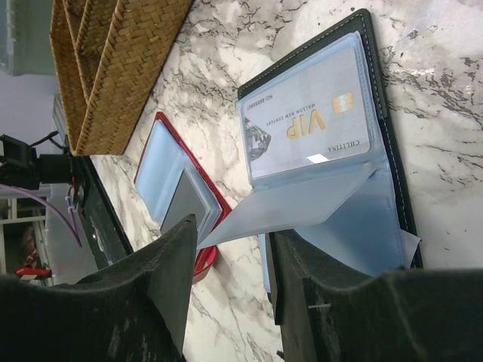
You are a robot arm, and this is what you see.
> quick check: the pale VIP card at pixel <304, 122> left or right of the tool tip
right
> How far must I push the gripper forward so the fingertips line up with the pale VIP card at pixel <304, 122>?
2.1in
